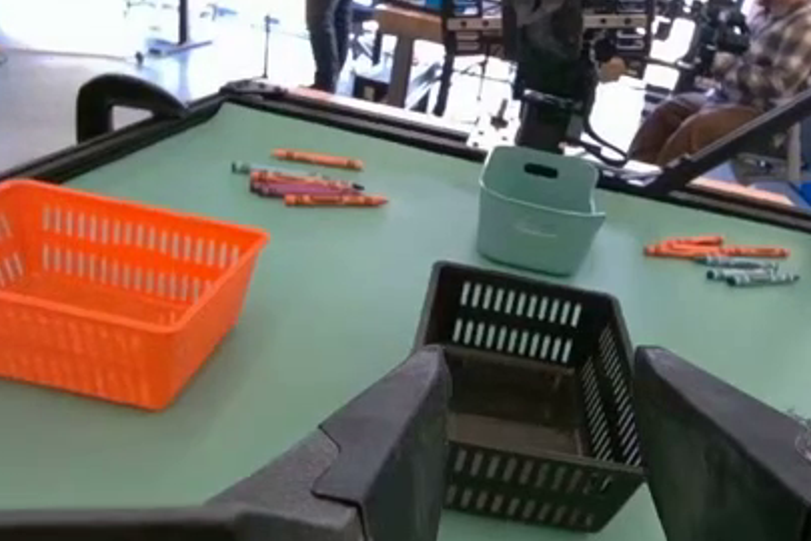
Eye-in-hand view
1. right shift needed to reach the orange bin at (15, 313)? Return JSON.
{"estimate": false}
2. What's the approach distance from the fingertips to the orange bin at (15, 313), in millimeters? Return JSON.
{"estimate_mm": 163}
